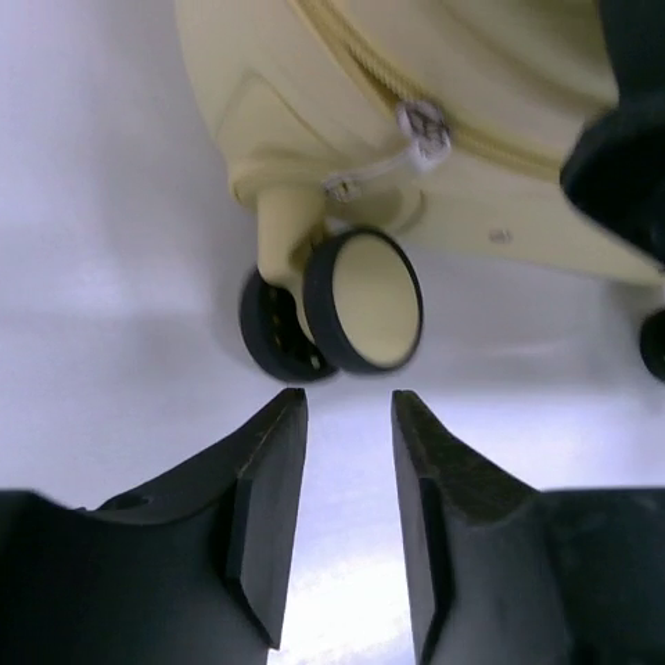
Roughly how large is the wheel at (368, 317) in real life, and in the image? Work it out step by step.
Real span ≈ 4.9 cm
Endpoints: (340, 235), (386, 371)
Apparent span = sqrt((386 - 340)^2 + (371 - 235)^2) = 144 px
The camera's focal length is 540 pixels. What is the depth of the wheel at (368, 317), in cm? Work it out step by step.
Depth = focal length * real span / apparent span = 540 * 4.9 / 144 = 18.4 cm
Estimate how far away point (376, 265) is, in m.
0.186
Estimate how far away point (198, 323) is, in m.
0.200
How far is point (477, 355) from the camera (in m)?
0.265
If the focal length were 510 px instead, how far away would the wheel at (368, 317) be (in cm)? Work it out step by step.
Depth = focal length * real span / apparent span = 510 * 4.9 / 144 = 17.4 cm
